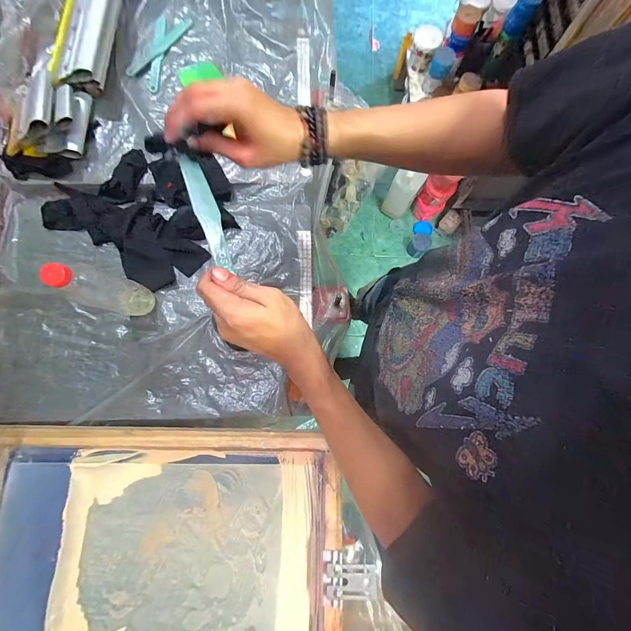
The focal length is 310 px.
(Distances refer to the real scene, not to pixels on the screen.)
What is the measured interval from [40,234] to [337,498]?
0.82 metres

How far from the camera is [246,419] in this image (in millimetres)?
597

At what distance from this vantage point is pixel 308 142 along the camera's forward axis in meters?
0.34

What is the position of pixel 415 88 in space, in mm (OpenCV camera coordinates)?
(479, -1088, 1482)

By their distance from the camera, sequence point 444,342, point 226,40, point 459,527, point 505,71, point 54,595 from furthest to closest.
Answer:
point 505,71 → point 226,40 → point 54,595 → point 459,527 → point 444,342

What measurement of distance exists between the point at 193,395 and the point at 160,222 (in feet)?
1.22

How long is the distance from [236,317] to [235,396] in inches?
14.32

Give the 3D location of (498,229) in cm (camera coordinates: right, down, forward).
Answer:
(15.3, -7.2, 25.9)

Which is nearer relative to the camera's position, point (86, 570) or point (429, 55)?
point (86, 570)

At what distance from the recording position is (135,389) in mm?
609

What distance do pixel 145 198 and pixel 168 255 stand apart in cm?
15.1

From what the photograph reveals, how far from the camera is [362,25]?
75.29 inches

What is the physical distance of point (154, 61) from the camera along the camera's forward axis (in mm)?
757

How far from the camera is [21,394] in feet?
2.00

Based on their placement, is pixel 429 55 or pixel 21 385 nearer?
pixel 21 385

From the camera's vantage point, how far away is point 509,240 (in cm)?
24.1

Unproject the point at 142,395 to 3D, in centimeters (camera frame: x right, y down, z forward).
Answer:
(-33.9, 15.7, 60.7)

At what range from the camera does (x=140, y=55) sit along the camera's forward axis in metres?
0.75

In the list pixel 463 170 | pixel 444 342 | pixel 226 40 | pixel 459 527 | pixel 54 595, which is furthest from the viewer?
pixel 226 40

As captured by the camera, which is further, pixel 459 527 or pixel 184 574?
pixel 184 574

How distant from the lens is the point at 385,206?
1.55m

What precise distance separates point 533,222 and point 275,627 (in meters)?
0.73

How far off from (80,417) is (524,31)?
6.698 feet
